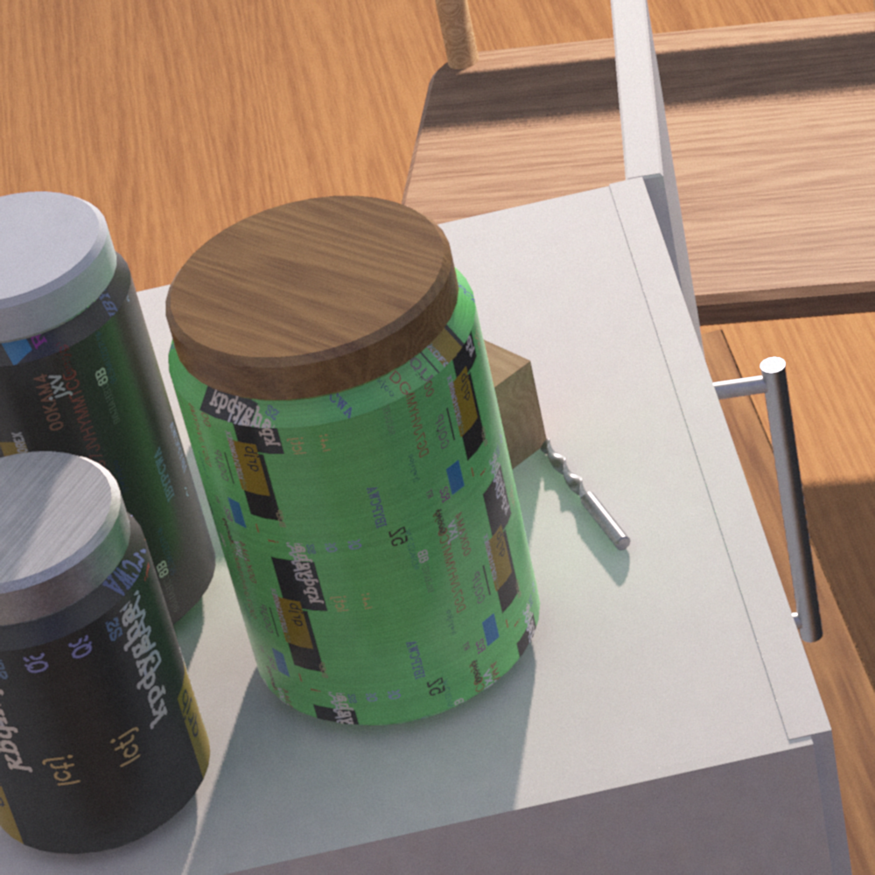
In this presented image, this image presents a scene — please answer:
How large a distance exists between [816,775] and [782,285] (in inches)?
56.39

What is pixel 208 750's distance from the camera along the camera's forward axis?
86.3 centimetres

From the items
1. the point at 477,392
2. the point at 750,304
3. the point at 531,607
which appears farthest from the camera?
the point at 750,304

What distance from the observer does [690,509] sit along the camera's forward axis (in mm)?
923

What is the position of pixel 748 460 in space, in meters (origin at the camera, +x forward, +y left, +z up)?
(1.812, -0.193, -0.014)

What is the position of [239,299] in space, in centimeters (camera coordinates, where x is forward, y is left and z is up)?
(81.4, 5.5, 3.8)

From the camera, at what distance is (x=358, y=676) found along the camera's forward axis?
33.48 inches

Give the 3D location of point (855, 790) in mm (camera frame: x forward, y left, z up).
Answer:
(1570, -225, -190)

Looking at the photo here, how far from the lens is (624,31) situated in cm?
117.0

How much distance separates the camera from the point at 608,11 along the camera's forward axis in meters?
3.570

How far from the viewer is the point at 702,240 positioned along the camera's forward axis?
231.5 cm

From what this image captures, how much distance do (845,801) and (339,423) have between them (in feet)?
2.734

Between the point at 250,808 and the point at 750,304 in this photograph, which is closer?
the point at 250,808

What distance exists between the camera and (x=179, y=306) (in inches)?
32.14

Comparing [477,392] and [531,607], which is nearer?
[477,392]

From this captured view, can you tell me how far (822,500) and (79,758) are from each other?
1.993 metres

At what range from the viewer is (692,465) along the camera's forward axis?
37.02 inches

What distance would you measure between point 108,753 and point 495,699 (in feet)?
0.395

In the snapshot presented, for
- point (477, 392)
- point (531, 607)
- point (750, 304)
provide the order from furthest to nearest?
point (750, 304)
point (531, 607)
point (477, 392)

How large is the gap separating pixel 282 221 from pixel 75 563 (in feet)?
0.400

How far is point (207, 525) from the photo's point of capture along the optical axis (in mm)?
963

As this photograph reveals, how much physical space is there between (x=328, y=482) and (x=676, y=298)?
24.5 centimetres
